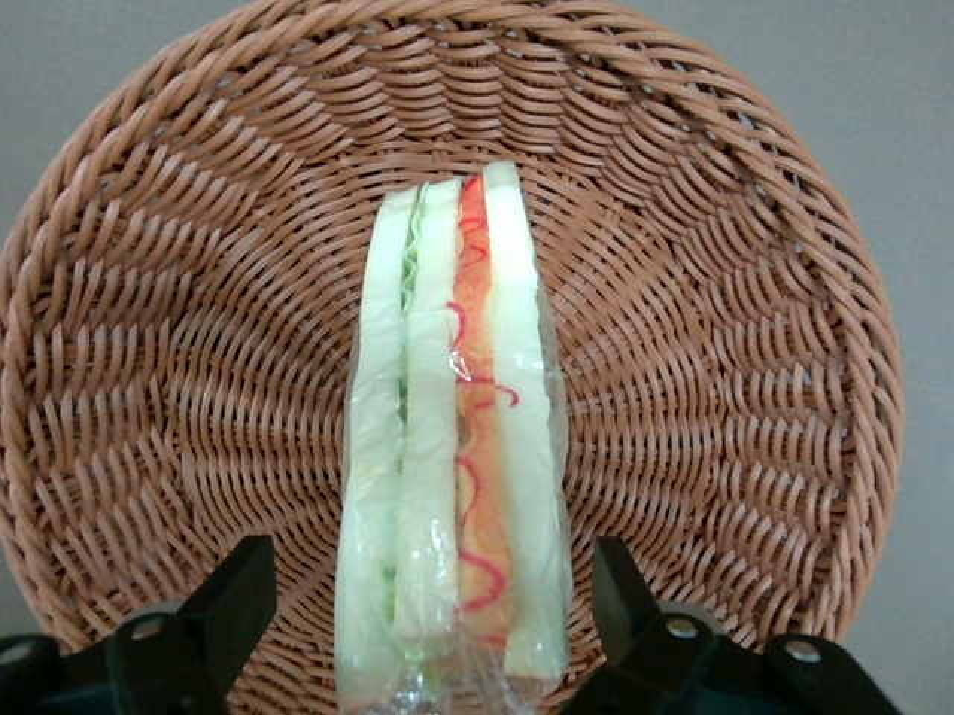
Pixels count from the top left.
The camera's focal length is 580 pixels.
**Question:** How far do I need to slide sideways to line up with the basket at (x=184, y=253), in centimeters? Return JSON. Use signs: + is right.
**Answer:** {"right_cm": -9.6}

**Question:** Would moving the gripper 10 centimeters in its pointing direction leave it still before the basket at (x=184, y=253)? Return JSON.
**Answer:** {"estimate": false}

